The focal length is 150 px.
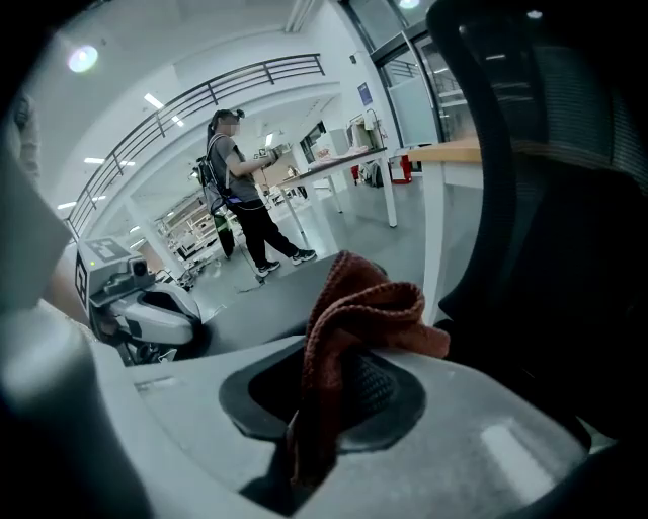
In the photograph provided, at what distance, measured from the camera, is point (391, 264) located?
3.491 ft

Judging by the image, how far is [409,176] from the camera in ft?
7.832

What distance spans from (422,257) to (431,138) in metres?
2.533

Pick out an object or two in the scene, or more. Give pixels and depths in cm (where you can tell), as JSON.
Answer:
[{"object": "rust-red knitted cloth", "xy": [354, 314], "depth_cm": 8.4}, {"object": "black mesh-backed office chair", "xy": [567, 223]}]

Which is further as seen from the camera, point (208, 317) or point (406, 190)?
point (406, 190)

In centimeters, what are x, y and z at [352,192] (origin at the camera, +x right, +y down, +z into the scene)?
(58.1, -150.3, 302.9)

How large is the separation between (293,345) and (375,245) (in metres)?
1.322

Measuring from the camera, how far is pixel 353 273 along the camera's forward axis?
99 millimetres

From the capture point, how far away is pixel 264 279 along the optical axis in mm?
1519

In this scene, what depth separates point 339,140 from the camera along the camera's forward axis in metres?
3.270

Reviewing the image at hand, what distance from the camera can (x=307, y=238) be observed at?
193.2cm

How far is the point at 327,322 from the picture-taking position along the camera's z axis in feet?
0.275

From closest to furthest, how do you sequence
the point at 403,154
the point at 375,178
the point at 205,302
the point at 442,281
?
the point at 442,281 < the point at 205,302 < the point at 403,154 < the point at 375,178

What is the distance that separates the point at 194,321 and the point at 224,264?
2825 millimetres

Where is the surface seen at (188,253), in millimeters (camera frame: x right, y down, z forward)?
(-3337, -237, 3028)

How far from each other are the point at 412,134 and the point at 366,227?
237.3 centimetres

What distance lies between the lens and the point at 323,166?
86.9cm

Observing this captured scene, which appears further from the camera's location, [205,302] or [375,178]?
[375,178]
